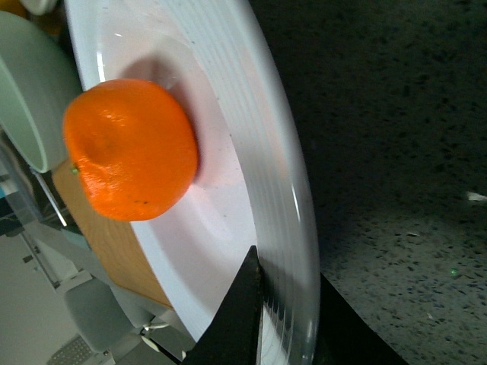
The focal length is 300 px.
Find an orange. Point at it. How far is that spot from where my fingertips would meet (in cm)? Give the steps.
Where the fingertips would meet: pixel (267, 254), depth ≈ 10.0 cm
Orange: pixel (131, 141), depth ≈ 13.1 cm
Forward = object depth − fingertip depth = 13.1 − 10.0 = 3.1 cm
Right of the fingertips ≈ -5.6 cm
Down from the fingertips ≈ -4.2 cm
Straight-line distance = √(forward² + right² + down²) = √(3.1² + (-5.6)² + (-4.2)²) = 7.7 cm
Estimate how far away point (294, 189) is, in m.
0.061
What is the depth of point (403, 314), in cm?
13.7
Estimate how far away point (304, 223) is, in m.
0.063
